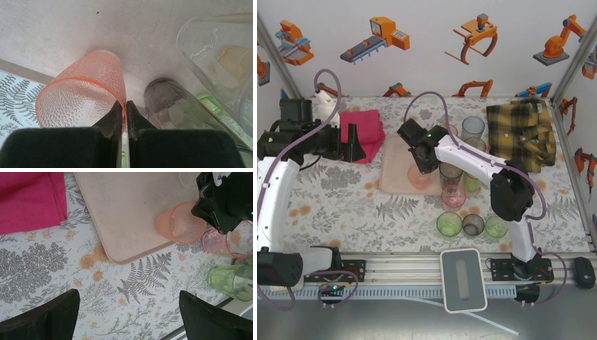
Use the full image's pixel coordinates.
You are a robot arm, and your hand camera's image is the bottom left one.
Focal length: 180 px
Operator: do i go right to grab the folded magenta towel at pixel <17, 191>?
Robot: No.
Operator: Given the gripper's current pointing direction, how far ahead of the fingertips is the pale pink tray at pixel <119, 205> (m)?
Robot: 0.283 m.
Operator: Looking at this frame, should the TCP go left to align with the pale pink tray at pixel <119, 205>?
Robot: Yes.
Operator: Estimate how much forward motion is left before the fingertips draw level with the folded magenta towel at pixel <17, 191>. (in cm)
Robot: 23.2 cm.
